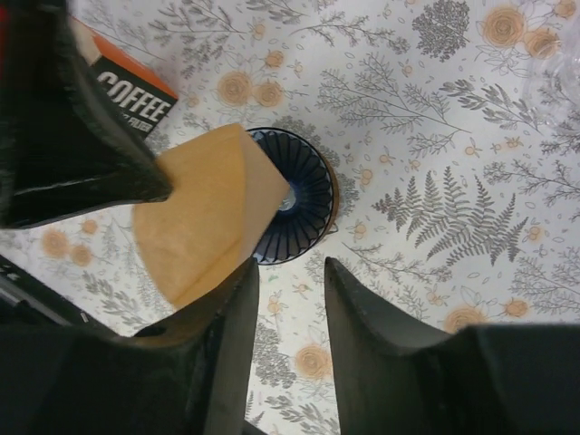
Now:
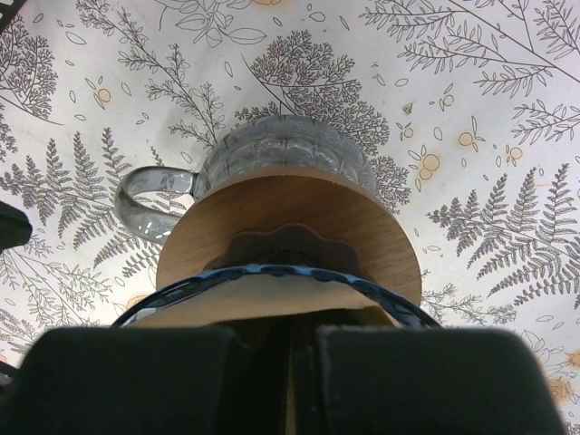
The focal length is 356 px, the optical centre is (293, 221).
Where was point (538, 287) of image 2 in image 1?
[460, 251]
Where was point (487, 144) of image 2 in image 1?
[397, 160]
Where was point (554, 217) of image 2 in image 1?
[453, 200]
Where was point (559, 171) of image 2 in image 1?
[446, 171]
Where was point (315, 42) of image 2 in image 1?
[294, 119]
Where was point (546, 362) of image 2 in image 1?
[488, 313]
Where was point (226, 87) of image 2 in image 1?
hidden
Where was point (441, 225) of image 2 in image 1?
[382, 211]
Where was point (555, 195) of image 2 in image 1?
[448, 185]
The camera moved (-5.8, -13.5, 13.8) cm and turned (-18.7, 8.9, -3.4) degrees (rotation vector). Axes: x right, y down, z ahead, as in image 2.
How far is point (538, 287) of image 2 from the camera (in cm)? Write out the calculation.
In image 1: (460, 251)
Lens distortion: small
With the camera's turn undone = (460, 251) rotated by (18.7, -8.9, 3.4) degrees = (401, 143)
Disparity in y = 143 − 287 = -144 px
Pixels from centre = 143 − 221 = -78 px
Depth = (focal length × move down − pixels from centre × move ahead) / disparity = (356 × (-13.5) − (-78) × 13.8) / (-144) = (-4806 − (-1076.4)) / (-144) = -3729.6 / (-144) = 25.9 cm
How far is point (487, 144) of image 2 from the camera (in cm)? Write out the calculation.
In image 1: (397, 160)
Lens distortion: small
With the camera's turn undone = (397, 160) rotated by (18.7, -8.9, 3.4) degrees = (354, 38)
Disparity in x = 354 − 487 = -133 px
Pixels from centre = 354 − 293 = 61 px
Depth = (focal length × move right − pixels from centre × move ahead) / disparity = (356 × (-5.8) − 61 × 13.8) / (-133) = (-2064.8 − 841.8) / (-133) = -2906.6 / (-133) = 21.9 cm
